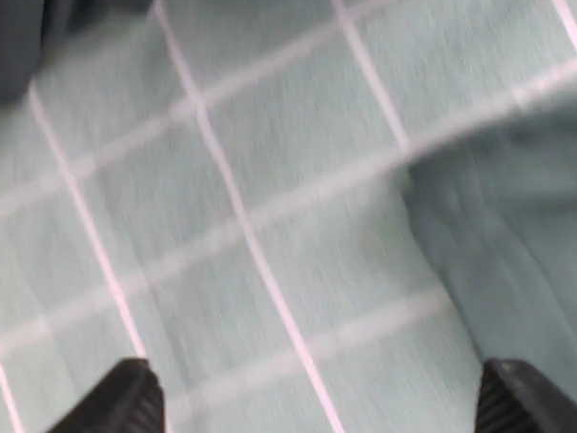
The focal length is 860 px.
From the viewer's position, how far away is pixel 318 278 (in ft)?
0.738

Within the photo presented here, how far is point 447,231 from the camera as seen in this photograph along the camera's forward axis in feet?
0.678

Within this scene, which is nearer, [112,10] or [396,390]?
[396,390]

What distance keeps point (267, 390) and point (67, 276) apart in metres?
0.070

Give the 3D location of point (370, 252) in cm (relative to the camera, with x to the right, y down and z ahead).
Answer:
(2.1, 0.9, 22.0)

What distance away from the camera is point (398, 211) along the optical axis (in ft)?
0.712

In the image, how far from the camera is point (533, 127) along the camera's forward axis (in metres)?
0.202

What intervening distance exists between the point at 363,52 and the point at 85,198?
0.092m

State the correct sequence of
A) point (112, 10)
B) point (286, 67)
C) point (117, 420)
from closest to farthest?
point (117, 420), point (286, 67), point (112, 10)

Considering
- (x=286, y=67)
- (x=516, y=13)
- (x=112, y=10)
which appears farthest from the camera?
(x=112, y=10)

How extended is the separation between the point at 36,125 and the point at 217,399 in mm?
98

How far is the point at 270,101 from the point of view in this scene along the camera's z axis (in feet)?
0.757

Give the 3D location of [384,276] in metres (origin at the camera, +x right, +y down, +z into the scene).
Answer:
(0.024, 0.015, 0.218)

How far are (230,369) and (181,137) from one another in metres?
0.065

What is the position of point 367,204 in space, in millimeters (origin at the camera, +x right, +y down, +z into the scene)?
(20, -3, 220)

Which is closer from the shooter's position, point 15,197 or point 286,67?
point 286,67

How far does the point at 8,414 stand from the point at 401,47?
0.158m

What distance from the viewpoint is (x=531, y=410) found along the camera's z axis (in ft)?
0.319

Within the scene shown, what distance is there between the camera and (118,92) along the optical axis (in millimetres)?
248

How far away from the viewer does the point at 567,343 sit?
0.202m

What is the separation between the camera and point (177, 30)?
0.793 ft

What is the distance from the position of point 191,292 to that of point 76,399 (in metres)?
0.049

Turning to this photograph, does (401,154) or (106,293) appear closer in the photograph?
(401,154)
